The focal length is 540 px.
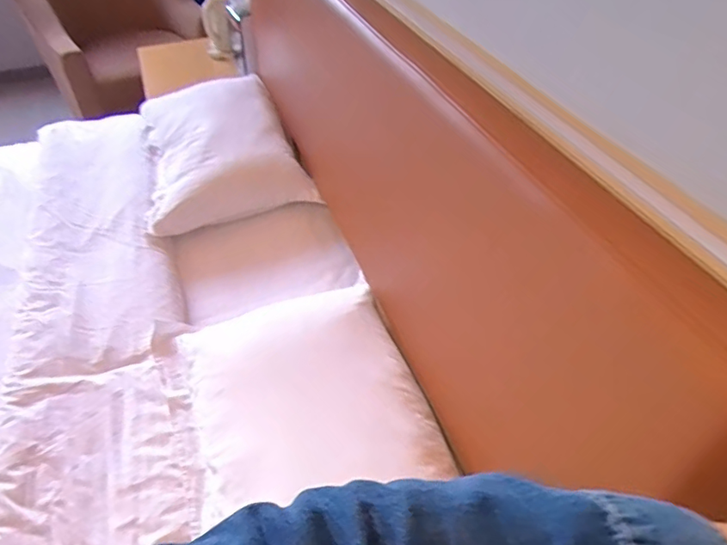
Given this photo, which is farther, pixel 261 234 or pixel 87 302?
pixel 261 234

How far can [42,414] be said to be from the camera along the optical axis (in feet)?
3.051

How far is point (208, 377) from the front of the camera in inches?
37.90

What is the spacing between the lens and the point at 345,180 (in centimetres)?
139.7

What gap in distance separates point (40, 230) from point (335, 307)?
81.2cm

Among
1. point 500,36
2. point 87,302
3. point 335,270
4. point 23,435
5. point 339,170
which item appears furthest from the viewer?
point 500,36

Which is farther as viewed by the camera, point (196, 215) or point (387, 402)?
point (196, 215)

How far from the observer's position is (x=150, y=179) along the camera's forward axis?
1470 mm

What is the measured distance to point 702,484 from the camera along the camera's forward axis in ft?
1.449

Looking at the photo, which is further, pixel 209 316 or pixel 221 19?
pixel 221 19

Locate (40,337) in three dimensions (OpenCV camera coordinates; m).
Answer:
(-0.664, 0.133, 1.056)

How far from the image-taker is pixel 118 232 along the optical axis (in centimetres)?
133.7

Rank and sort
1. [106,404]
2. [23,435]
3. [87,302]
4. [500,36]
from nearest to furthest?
[23,435] → [106,404] → [87,302] → [500,36]

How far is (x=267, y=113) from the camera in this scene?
1519mm

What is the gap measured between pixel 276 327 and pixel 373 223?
43.7 cm

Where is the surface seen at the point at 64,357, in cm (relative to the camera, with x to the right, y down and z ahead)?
(-58.9, 16.7, 101.9)

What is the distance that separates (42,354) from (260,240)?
58.4 cm

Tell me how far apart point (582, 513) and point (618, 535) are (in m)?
0.017

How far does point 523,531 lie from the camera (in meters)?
0.257

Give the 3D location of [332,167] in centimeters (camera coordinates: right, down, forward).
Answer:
(-8.9, -29.5, 149.9)

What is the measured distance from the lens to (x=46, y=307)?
1106 millimetres

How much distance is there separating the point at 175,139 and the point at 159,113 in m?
0.175

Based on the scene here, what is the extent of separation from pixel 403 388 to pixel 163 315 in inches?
21.99
